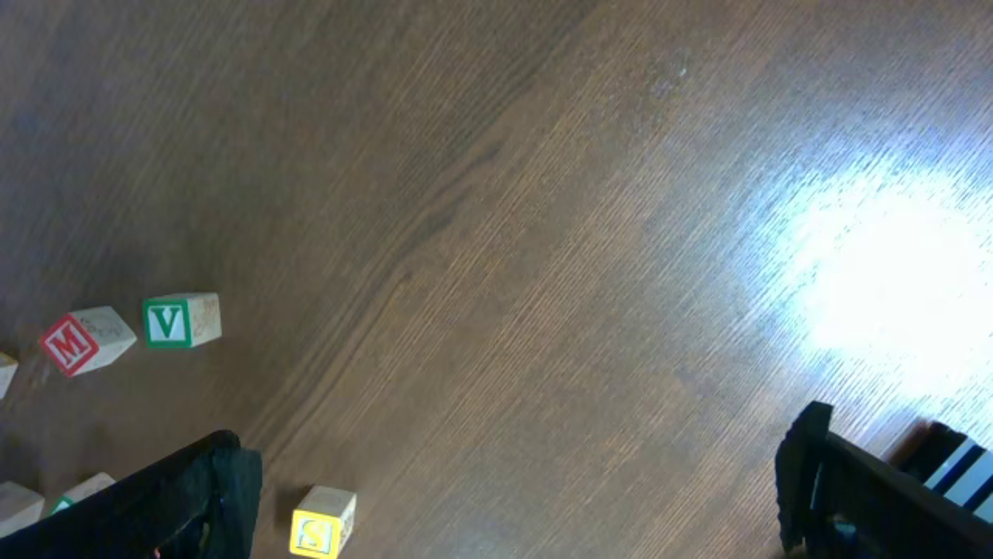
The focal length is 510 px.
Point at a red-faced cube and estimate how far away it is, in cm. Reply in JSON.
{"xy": [90, 336], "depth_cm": 31.1}
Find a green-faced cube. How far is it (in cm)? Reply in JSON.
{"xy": [180, 315], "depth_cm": 30.4}
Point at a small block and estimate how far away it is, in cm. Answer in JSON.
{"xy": [326, 511], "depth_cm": 31.6}
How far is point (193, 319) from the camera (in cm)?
30.7
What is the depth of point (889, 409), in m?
0.307
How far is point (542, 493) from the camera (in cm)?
33.0
